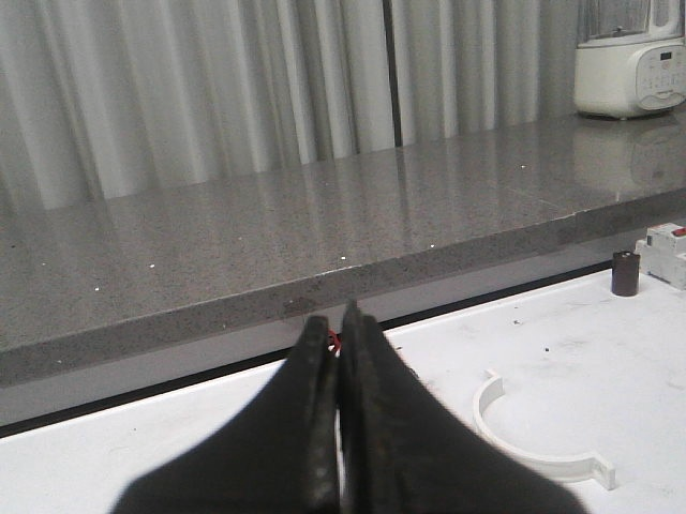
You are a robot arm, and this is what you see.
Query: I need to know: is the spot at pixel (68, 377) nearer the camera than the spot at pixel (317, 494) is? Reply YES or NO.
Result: NO.
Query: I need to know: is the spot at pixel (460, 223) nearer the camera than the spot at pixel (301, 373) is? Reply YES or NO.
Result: NO.
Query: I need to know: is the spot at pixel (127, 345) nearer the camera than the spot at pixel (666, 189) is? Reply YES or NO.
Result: YES.
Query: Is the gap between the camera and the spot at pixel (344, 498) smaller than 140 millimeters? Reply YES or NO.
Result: YES.
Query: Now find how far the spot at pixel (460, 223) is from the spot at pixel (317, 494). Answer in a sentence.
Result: My estimate is 668 millimeters.
